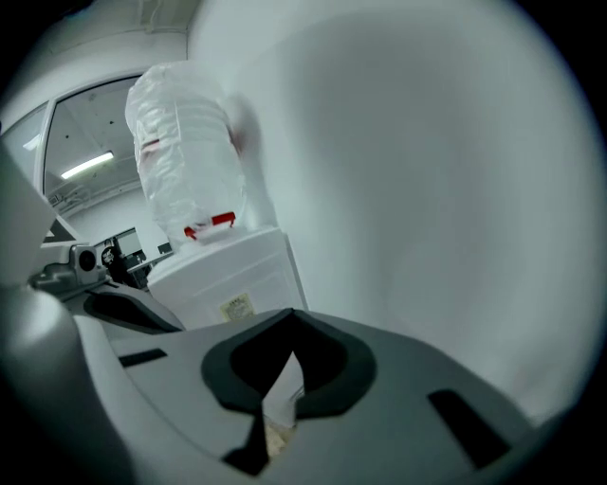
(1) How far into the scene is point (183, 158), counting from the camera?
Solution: about 19.1 cm
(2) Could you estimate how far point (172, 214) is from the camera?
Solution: about 22.5 cm
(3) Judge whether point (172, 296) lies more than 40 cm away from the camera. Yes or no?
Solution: no
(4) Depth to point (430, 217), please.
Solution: about 12.0 cm
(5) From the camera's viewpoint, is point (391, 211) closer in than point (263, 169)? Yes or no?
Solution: yes
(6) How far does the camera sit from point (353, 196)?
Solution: about 17.7 cm
